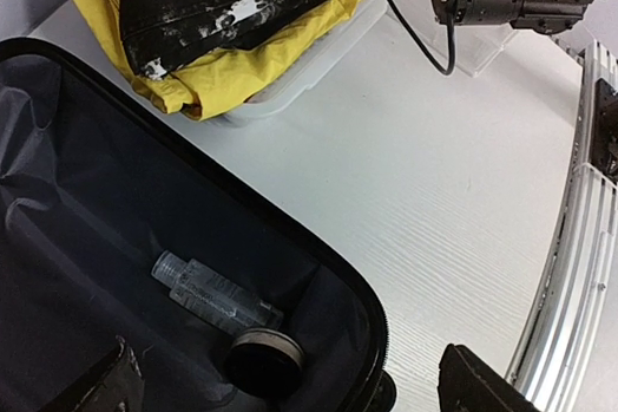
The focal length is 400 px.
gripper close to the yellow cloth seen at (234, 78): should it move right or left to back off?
right
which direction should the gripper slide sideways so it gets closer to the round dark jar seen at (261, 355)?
left
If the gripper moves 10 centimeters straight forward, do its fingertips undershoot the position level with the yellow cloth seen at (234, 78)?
Yes.
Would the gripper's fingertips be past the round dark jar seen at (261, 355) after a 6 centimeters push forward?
No.
